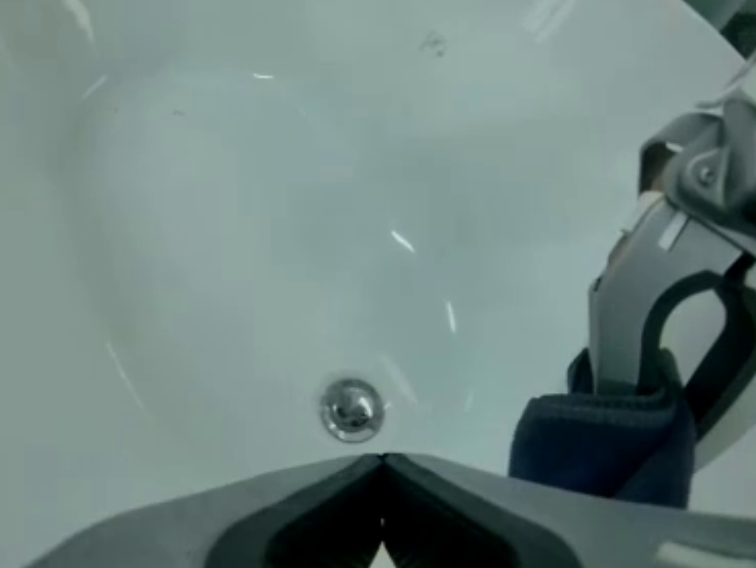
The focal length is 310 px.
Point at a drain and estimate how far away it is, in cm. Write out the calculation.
Location: (349, 411)
Opposite edges: (320, 410), (384, 410)
Size in pixels = 384 - 320 = 64 px
True size ≈ 6.8 cm
Depth = focal length × true size / size in pixels = 310 × 6.8 / 64 = 32.9 cm
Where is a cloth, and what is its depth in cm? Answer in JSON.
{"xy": [609, 452], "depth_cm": 8.7}
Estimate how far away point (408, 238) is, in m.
0.358
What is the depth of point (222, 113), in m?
0.419
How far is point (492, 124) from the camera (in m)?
0.320
